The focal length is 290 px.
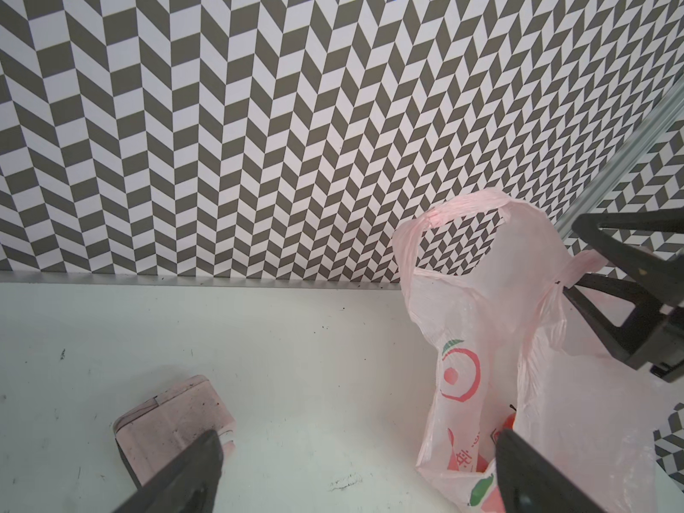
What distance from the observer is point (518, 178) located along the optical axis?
1.799 feet

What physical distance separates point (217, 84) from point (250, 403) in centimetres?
33.1

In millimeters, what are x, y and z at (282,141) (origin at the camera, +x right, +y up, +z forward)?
(-73, 132, 369)

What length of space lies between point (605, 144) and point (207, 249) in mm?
755

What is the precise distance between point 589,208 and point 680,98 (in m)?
0.217

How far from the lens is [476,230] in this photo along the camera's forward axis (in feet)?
1.979

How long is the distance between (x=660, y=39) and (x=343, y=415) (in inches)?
28.17

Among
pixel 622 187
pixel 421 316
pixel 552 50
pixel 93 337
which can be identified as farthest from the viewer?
pixel 622 187

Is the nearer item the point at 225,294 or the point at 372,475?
the point at 372,475

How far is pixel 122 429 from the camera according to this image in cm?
22.6

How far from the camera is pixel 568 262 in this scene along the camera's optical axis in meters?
0.259

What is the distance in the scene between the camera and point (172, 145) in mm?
333

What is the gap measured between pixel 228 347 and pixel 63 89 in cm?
29.3

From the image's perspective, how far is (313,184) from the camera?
1.377ft

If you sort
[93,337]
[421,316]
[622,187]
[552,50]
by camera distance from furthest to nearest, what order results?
[622,187], [552,50], [93,337], [421,316]

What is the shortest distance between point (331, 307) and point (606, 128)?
1.971ft

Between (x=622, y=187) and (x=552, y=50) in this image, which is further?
(x=622, y=187)

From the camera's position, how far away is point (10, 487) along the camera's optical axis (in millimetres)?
223

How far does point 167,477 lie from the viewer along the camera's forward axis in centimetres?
6.8

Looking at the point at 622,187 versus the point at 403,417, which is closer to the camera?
the point at 403,417

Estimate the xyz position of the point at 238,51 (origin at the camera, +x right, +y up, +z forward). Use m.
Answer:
(-0.103, 0.191, 0.303)

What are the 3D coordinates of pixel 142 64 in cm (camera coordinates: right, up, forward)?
(-18.8, 16.8, 28.7)

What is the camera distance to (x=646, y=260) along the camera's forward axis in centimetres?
19.7
